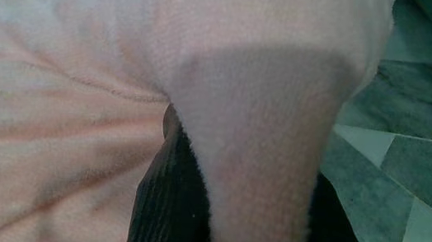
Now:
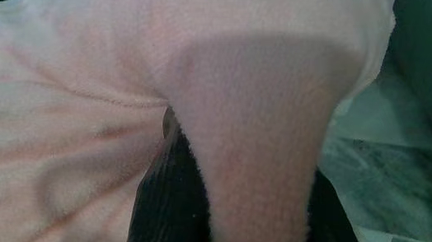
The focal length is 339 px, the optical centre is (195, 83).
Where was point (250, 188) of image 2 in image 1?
moved
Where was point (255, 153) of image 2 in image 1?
moved
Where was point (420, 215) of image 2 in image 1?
[425, 117]
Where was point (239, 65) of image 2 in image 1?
moved
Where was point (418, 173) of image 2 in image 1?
[425, 83]
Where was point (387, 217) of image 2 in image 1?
[391, 120]
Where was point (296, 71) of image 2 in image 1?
moved
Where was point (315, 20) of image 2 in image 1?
moved
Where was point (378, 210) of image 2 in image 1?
[380, 114]
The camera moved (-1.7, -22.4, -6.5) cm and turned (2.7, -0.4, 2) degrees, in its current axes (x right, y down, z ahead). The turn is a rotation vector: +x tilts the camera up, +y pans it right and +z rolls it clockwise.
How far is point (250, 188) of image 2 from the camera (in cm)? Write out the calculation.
Same point in image 1: it moved, so can't triangulate
Estimated depth ≈ 5.6 cm
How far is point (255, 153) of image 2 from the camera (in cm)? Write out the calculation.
Same point in image 1: it moved, so can't triangulate
Estimated depth ≈ 5.7 cm
